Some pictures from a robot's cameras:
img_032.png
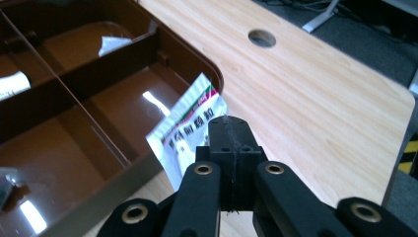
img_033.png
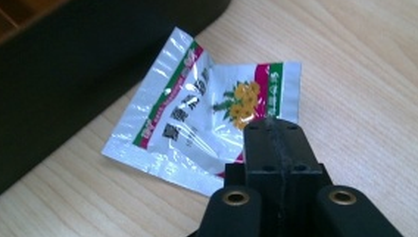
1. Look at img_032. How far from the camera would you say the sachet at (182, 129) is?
151 millimetres
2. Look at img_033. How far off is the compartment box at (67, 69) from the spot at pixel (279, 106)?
87 millimetres
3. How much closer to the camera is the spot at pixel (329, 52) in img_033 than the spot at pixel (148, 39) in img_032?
84 millimetres
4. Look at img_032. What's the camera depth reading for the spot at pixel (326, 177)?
245 millimetres
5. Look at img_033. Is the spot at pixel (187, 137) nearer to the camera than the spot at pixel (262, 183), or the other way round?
the spot at pixel (262, 183)
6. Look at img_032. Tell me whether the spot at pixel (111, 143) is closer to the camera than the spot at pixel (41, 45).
yes
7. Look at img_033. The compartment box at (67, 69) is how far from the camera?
130 millimetres
